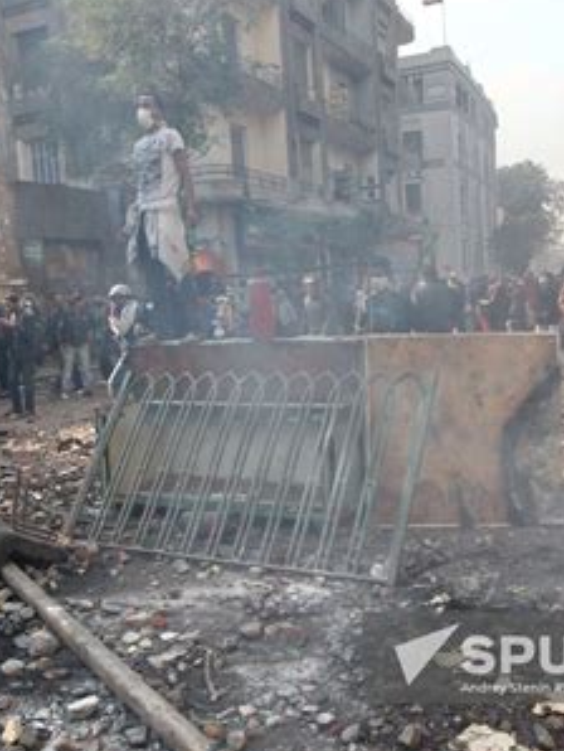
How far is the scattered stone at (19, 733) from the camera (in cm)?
318.9
